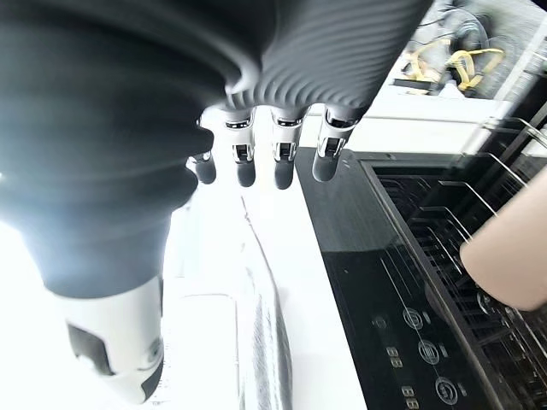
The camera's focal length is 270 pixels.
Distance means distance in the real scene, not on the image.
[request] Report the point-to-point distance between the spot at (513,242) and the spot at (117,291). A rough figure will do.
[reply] Around 30 cm.
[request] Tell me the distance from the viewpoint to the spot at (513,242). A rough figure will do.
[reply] The depth is 23 cm.
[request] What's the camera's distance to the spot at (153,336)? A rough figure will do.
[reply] Roughly 7 cm from the viewpoint.
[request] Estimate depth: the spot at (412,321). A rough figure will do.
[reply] Roughly 23 cm from the viewpoint.
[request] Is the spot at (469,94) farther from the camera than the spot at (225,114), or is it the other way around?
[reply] The spot at (469,94) lies farther out.
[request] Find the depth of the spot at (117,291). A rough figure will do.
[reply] About 6 cm from the camera.
